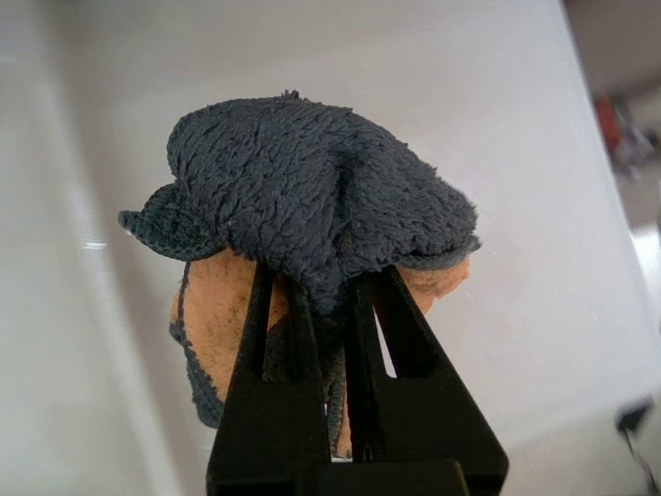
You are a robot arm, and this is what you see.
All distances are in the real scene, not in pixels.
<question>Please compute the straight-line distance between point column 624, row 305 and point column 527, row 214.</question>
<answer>10.6 cm</answer>
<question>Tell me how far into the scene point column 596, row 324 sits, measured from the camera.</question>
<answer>38.8 cm</answer>
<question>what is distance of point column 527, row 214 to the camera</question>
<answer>38.2 cm</answer>
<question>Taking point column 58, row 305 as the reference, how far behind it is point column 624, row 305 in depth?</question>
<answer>6.9 cm</answer>
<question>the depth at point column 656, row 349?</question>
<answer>39.5 cm</answer>
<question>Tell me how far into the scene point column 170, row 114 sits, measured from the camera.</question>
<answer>33.4 cm</answer>
